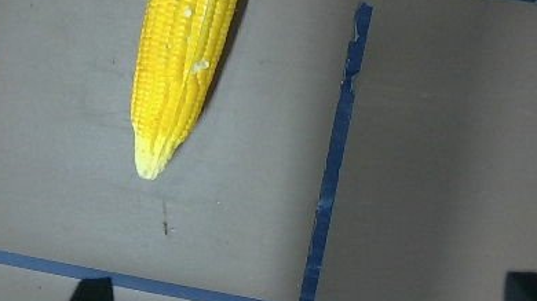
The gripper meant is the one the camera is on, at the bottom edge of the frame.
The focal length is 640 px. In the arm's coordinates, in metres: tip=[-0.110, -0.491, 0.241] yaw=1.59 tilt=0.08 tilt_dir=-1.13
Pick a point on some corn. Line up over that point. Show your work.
Corn: pixel (189, 46)
Spot straight below the gripper: (305, 95)
Error right in the picture ~ -0.064 m
Error up in the picture ~ 0.037 m
Picture right, in the arm's axes = (cos(yaw), sin(yaw)) = (cos(1.59), sin(1.59)) = (-0.019, 1.000)
Picture up, in the arm's axes = (-sin(yaw), cos(yaw)) = (-1.000, -0.019)
Move = error right * picture right + error up * picture up = -0.064 * (-0.019, 1.000) + 0.037 * (-1.000, -0.019) = (-0.036, -0.065) m
New position = tip + move = (-0.110, -0.491) + (-0.036, -0.065) = (-0.146, -0.556) m
Distance to move = sqrt((-0.036)**2 + (-0.065)**2) = 0.074 m
Already lined up (within 0.02 m)? 0.074 >= 0.02, so no
